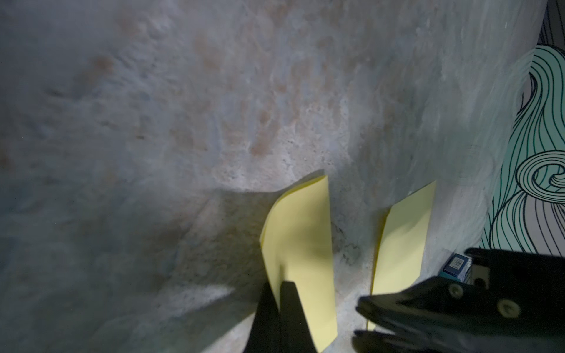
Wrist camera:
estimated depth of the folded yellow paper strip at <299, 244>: 4.1 inches
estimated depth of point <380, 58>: 4.5 inches
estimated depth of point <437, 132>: 7.4 inches
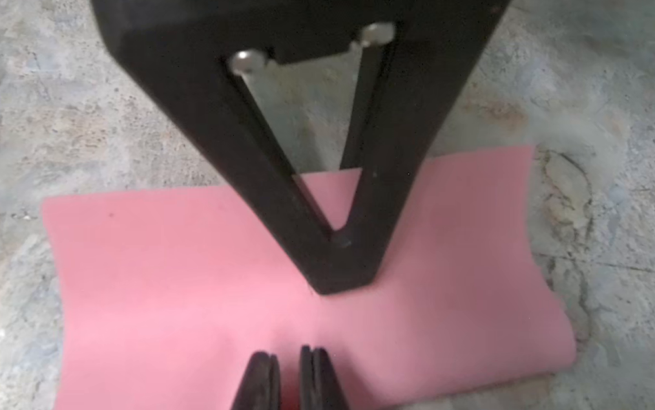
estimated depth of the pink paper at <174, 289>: 4.3 inches
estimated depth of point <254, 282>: 4.4 inches
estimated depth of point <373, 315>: 4.4 inches
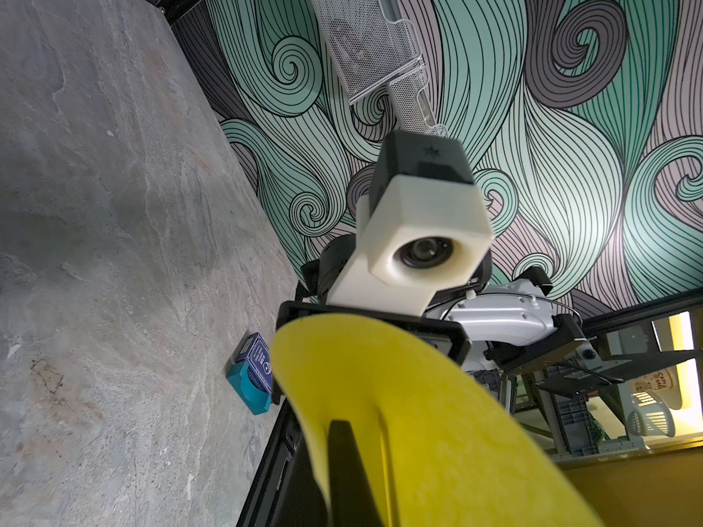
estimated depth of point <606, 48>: 23.9 inches
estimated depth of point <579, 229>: 28.5 inches
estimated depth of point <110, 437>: 9.7 inches
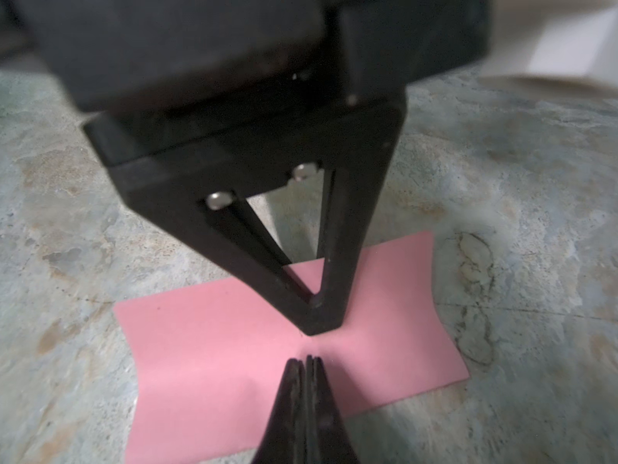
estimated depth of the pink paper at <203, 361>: 4.0 inches
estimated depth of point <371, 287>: 4.3 inches
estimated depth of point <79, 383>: 4.0 inches
